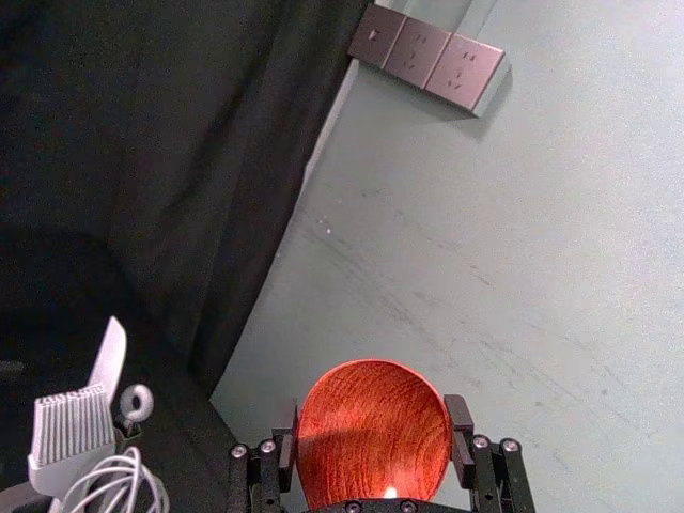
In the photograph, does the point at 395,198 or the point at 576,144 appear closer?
the point at 576,144

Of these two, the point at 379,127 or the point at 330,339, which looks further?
the point at 330,339

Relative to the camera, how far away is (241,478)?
121 mm

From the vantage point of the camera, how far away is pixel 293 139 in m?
0.79

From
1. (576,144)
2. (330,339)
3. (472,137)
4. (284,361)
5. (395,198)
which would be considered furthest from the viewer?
(284,361)

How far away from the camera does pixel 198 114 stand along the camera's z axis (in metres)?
0.72

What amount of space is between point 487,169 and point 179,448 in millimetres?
562

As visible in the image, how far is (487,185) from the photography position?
0.63 metres

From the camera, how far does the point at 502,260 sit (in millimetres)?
621

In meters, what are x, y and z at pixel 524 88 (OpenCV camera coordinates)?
(0.262, -0.243, 0.599)

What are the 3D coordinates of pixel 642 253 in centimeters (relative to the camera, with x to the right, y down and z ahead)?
(37.4, -0.5, 51.8)

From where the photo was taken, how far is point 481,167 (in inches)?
25.13

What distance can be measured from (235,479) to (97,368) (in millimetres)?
148

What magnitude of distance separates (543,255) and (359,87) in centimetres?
43.9

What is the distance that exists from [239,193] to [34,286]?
0.37 m

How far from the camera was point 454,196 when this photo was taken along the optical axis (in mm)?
665

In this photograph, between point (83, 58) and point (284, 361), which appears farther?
point (284, 361)

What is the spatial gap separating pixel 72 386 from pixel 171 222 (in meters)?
0.39

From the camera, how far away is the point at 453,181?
2.184ft

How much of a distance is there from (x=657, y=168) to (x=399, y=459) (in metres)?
0.54

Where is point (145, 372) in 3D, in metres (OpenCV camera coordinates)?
(-0.261, 0.153, 0.558)

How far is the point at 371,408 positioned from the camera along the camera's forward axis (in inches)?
6.13

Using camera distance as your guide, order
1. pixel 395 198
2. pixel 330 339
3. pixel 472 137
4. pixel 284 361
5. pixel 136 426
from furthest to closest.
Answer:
pixel 284 361
pixel 330 339
pixel 395 198
pixel 472 137
pixel 136 426
